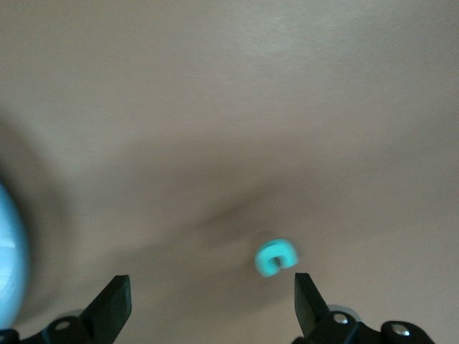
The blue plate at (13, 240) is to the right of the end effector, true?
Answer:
no
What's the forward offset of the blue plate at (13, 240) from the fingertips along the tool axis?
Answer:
approx. 16 mm
